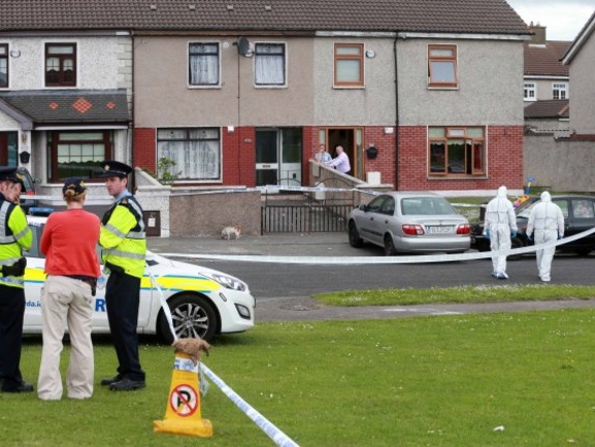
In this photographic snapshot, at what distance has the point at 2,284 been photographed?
32.8 ft

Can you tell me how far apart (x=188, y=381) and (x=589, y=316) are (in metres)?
8.92

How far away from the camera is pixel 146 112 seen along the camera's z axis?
37029mm

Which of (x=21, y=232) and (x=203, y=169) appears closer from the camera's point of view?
(x=21, y=232)

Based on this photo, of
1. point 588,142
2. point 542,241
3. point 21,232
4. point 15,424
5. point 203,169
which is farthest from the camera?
point 588,142

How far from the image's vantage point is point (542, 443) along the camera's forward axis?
8.06 m

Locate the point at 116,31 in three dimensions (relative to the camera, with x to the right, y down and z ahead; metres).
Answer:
(-5.46, -5.77, 36.53)

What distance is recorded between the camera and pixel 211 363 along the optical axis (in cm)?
1176

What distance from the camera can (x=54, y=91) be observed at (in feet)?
120

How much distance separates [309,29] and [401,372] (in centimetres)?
2735

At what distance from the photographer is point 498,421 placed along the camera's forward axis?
8.74 meters

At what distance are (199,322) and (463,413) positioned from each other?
4.99m

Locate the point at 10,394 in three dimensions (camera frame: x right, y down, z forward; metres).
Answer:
(-2.32, 1.38, 9.83)

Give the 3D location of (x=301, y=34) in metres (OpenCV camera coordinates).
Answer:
(0.13, -5.83, 37.56)

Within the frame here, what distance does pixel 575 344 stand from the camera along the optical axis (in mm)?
13033

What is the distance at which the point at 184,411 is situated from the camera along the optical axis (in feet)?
27.4

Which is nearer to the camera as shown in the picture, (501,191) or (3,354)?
(3,354)

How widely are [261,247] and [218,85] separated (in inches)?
403

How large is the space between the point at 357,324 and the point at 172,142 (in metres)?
22.7

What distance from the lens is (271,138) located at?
38406 millimetres

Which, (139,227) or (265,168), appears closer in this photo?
(139,227)

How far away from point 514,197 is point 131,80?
12.7 metres

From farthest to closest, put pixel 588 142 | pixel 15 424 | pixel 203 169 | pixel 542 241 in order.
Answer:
1. pixel 588 142
2. pixel 203 169
3. pixel 542 241
4. pixel 15 424
